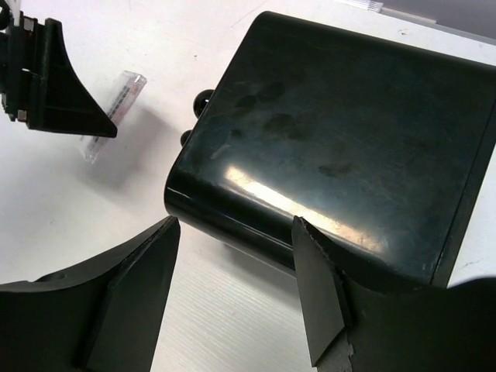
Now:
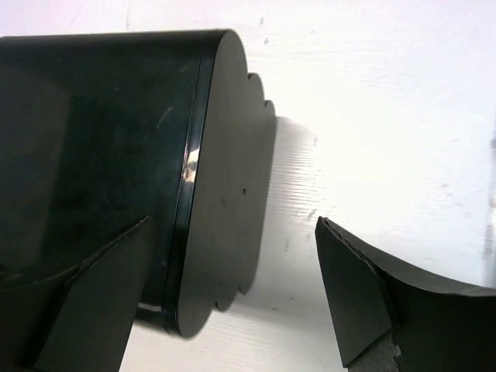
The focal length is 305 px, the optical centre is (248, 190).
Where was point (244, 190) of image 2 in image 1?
hidden
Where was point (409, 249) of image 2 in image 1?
out of view
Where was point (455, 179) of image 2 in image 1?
out of view
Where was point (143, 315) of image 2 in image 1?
hidden
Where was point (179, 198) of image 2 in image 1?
[461, 200]
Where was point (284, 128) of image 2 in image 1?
hidden
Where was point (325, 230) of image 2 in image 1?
on the gripper
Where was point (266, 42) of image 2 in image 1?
hidden
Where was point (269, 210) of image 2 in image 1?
hidden
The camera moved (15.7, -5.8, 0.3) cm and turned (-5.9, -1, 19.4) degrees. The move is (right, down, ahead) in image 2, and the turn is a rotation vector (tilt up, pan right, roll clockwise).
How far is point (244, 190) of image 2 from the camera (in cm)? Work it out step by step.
In image 1: hidden, so can't triangulate
Estimated depth ≈ 26.0 cm
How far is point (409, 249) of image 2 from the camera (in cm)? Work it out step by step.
In image 1: out of view, so can't triangulate
Estimated depth ≈ 30.1 cm
